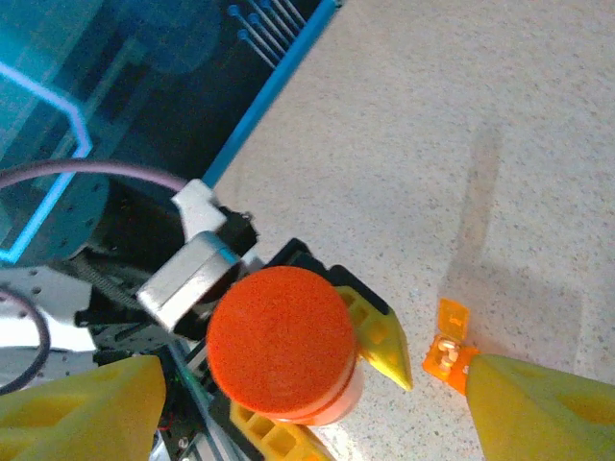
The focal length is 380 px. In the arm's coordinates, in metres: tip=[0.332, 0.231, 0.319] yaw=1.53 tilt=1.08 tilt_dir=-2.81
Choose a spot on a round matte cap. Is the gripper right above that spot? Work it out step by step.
Round matte cap: pixel (279, 353)
Going straight down, the gripper lands at: (519, 418)
Error right in the image ≈ -0.022 m
Error up in the image ≈ 0.010 m
Image right, in the arm's axes = (cos(yaw), sin(yaw)) = (cos(1.53), sin(1.53)) = (0.041, 0.999)
Image up, in the arm's axes = (-sin(yaw), cos(yaw)) = (-0.999, 0.041)
Move = error right × image right + error up × image up = -0.022 × (0.041, 0.999) + 0.010 × (-0.999, 0.041) = (-0.011, -0.022) m
New position = tip + move = (0.332, 0.231) + (-0.011, -0.022) = (0.321, 0.209) m
Distance to move = √((-0.011)² + (-0.022)²) = 0.025 m
Lined up (within 0.02 m)? 0.025 ≥ 0.02, so no
